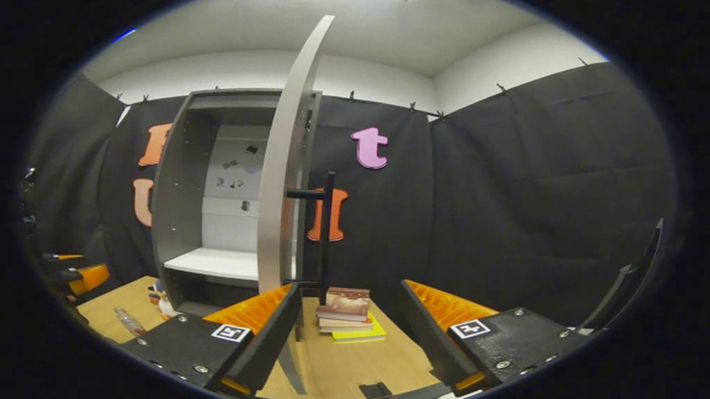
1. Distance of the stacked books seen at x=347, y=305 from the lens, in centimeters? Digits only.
72
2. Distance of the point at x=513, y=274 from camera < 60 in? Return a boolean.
true
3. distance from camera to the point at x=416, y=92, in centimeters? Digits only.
199
